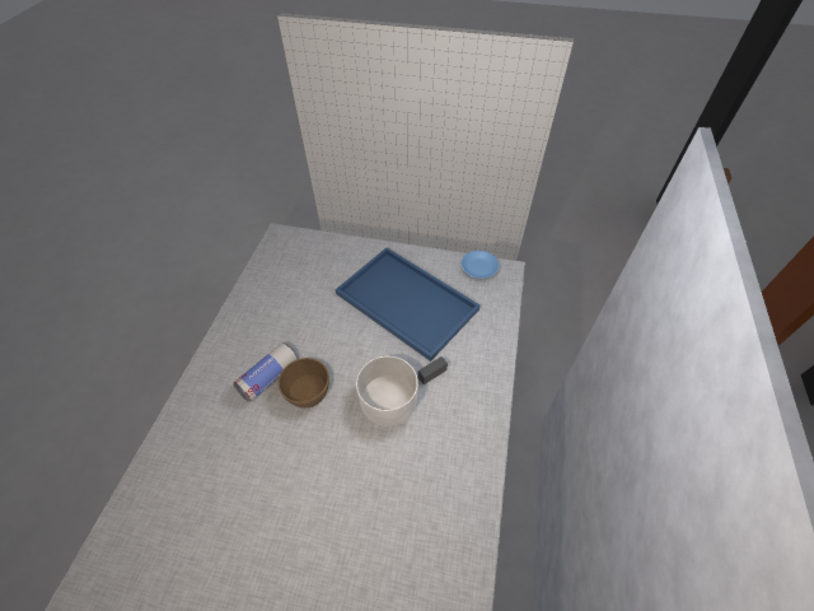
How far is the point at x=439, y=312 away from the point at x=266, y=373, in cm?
41.3cm
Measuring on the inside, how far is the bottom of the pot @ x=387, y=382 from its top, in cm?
7.3cm
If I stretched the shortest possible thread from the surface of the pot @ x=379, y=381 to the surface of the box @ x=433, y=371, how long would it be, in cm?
2.1cm
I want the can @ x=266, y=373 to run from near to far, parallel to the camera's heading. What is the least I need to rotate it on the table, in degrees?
41°
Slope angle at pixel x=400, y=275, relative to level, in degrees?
0°
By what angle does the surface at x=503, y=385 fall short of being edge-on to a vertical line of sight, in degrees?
90°
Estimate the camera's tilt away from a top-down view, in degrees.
38°
